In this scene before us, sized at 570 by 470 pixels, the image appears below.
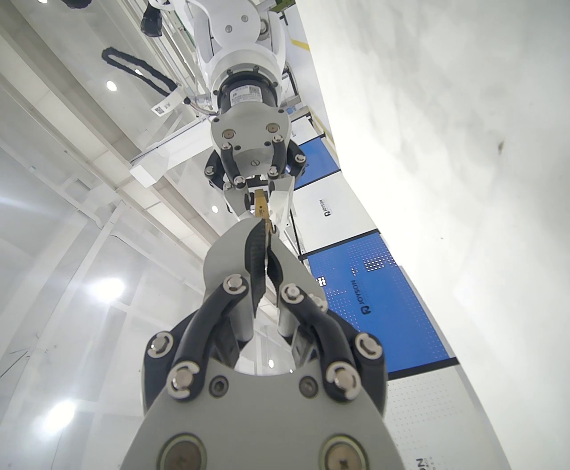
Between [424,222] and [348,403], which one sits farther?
[424,222]

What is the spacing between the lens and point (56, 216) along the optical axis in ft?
8.804

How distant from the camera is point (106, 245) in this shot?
3137mm

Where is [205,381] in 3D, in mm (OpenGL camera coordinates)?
(-18, -42, -60)

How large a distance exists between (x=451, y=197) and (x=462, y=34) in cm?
14.1

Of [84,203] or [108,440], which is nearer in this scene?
[108,440]

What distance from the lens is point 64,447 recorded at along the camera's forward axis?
202.9cm

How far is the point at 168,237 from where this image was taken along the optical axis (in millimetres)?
4384

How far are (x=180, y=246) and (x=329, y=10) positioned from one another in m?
4.741

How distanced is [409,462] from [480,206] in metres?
2.103

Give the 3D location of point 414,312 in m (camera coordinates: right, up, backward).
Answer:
(1.343, -0.695, -1.918)

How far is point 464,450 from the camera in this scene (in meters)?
1.228

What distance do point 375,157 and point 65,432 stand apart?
3.886m

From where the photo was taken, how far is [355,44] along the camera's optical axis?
28.1 centimetres

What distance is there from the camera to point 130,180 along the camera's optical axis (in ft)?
11.786

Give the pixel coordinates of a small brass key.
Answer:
(268, 223)

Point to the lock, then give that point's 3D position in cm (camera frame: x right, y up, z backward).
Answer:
(259, 198), at (-0.7, 2.8, -15.7)

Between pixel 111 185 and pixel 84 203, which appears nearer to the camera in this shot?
pixel 84 203

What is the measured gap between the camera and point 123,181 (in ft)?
11.765
